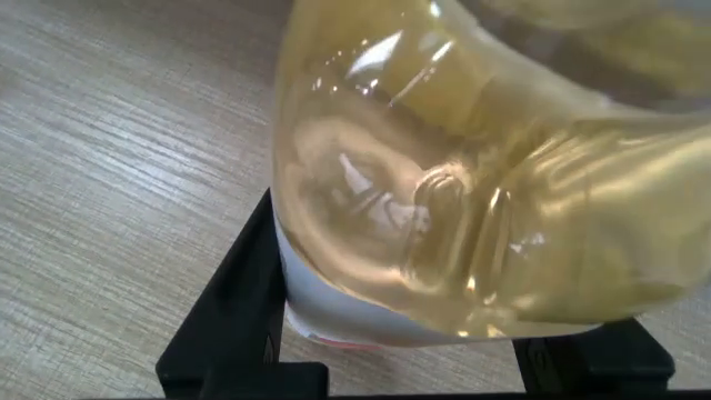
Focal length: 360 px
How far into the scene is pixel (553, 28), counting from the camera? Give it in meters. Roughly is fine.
around 0.21 m
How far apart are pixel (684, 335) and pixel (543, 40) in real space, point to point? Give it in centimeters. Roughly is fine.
around 17 cm
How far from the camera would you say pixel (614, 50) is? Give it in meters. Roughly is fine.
around 0.21 m
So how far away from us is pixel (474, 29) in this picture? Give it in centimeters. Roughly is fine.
around 20 cm
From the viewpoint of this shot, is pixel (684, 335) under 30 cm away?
yes
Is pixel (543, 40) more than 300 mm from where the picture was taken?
no
